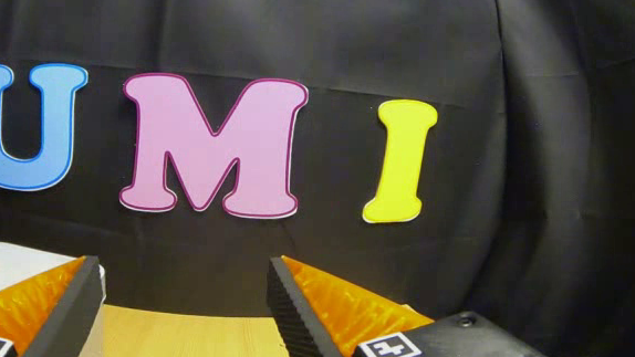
[request] I wonder if the surface at 427,129 is further away from the camera than the surface at 62,77.
(A) Yes (B) No
[reply] (A)
[request] Where along the depth axis is the surface at 175,23, counting from the camera?
(A) 169.1 centimetres (B) 287.9 centimetres (C) 58.4 centimetres (D) 99.4 centimetres
[reply] (C)
[request] The surface at 110,38 is how far from the camera?
(A) 109.2 centimetres (B) 13.5 centimetres (C) 27.2 centimetres (D) 54.5 centimetres
[reply] (D)
[request] How far apart are the surface at 62,77 and the surface at 427,129 in real space, point to point?
(A) 81.5 centimetres (B) 149.9 centimetres
[reply] (A)
